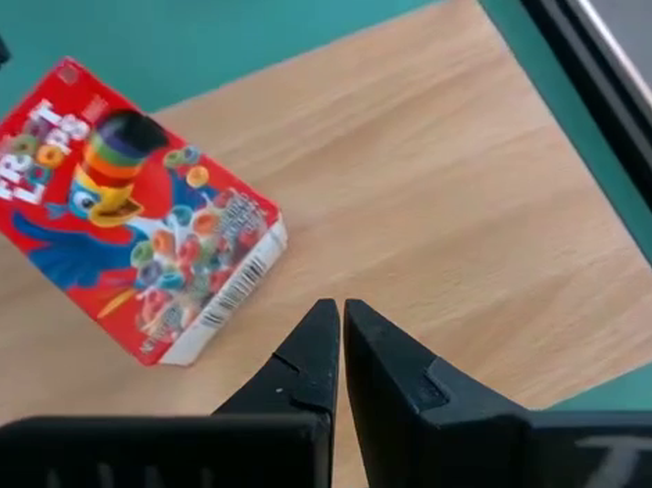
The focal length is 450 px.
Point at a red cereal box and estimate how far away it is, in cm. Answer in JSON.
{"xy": [136, 222], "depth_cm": 17.0}
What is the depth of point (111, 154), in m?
0.18
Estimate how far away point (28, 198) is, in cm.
17.5
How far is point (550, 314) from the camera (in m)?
0.19
